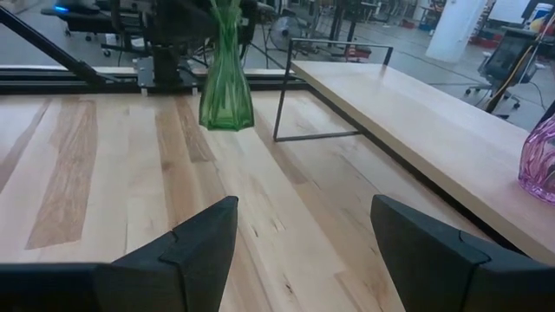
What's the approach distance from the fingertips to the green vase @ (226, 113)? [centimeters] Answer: 22.2 cm more.
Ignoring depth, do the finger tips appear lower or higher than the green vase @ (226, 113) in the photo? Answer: In the photo, the finger tips appear lower than the green vase @ (226, 113).
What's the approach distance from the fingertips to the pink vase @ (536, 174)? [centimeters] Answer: 9.5 cm more.
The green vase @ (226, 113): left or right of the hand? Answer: It's left for the green vase @ (226, 113).
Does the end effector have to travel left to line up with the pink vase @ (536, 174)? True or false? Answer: False.
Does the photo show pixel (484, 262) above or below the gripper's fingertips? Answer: Pixel (484, 262) appears below the gripper's fingertips in the photo.
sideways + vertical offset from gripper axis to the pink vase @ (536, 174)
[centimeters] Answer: Move 18.2 cm to the right and 3.0 cm down.
